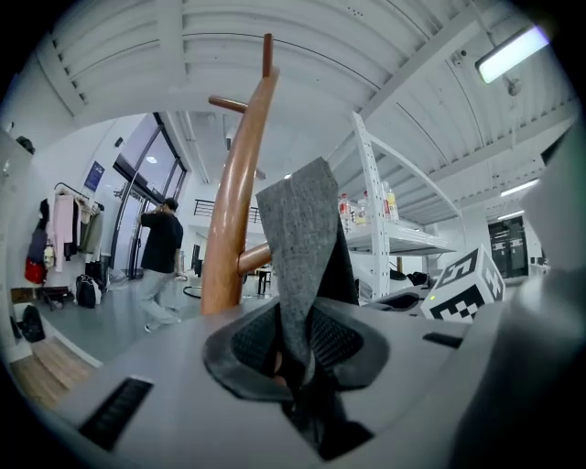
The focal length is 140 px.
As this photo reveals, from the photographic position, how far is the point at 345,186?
92.2cm

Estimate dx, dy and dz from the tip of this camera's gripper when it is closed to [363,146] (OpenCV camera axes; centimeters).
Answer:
(26.8, -38.5, 33.7)

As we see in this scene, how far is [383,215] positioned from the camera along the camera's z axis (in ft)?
1.303

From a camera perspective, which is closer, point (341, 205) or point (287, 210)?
point (287, 210)

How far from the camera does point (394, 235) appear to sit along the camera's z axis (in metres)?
0.396

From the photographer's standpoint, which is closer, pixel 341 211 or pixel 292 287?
pixel 292 287

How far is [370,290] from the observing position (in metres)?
0.912

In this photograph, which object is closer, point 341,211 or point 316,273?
point 316,273

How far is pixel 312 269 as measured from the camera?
0.312 ft

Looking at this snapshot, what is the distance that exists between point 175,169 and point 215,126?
82.08 inches

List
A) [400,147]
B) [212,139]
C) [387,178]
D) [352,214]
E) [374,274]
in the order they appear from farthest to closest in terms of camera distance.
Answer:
[212,139], [400,147], [387,178], [352,214], [374,274]

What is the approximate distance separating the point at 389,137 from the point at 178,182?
6.141m

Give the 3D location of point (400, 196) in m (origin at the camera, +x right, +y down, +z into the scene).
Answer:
(0.904, -0.298, 0.963)

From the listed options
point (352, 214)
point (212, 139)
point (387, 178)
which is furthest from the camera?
point (212, 139)

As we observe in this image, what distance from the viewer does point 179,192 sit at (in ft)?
13.920

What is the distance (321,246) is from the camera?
9.6cm

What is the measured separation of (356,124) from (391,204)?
1.244ft

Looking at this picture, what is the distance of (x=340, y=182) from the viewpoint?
2.908ft

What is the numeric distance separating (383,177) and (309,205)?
3.077ft

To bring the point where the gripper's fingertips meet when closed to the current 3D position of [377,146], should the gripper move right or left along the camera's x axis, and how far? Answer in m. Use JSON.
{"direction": "right", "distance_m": 0.380}

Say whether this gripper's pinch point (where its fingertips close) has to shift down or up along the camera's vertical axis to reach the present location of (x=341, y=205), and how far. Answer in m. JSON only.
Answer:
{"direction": "up", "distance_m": 0.193}

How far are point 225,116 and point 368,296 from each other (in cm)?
478.0

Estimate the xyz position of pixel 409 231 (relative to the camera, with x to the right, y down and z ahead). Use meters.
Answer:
(0.452, -0.003, 0.439)

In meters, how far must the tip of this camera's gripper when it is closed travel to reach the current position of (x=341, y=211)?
0.651

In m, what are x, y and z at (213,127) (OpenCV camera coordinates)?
(-2.321, -3.101, 3.198)

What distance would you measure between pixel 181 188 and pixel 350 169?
589.8 centimetres

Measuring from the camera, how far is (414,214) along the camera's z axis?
1.289 m
